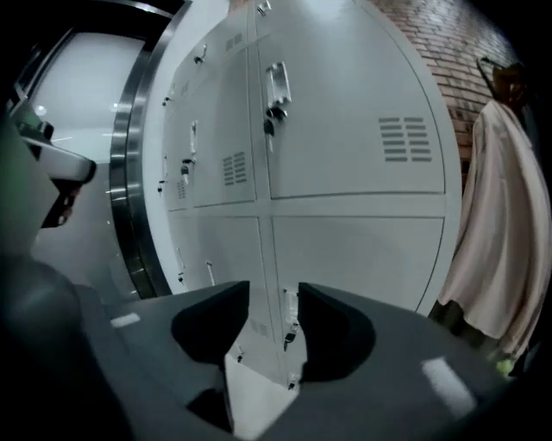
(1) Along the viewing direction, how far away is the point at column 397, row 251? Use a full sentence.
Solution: The camera sees the point at column 397, row 251 at a depth of 14.6 cm.
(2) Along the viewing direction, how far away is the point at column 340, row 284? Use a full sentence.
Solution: The camera sees the point at column 340, row 284 at a depth of 19.5 cm.
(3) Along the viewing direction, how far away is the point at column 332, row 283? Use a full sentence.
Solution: The camera sees the point at column 332, row 283 at a depth of 20.1 cm.
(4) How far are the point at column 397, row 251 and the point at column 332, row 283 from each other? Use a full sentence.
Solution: In the real scene, the point at column 397, row 251 and the point at column 332, row 283 are separated by 11.5 cm, point to point.
